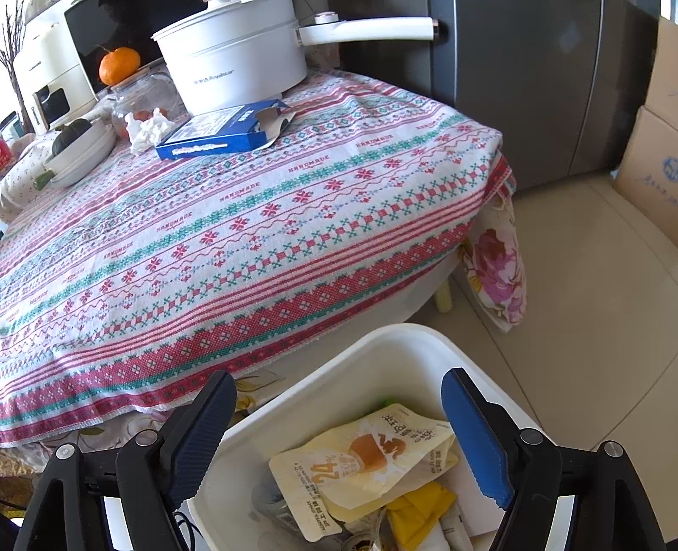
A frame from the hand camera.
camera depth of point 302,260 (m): 0.21
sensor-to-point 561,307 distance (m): 0.49
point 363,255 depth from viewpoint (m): 0.22
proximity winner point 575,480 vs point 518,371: point 575,480
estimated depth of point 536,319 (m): 0.48
